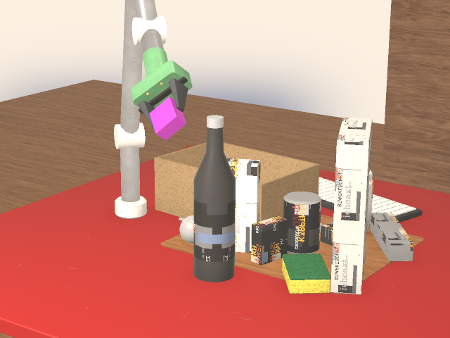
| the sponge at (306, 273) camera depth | 1.8 metres |
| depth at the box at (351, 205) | 1.7 metres |
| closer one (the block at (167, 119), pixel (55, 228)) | the block at (167, 119) |
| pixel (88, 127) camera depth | 6.7 metres |
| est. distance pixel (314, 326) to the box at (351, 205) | 0.2 metres |
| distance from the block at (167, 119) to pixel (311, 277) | 0.4 metres |
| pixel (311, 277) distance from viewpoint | 1.7 metres |
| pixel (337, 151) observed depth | 1.7 metres |
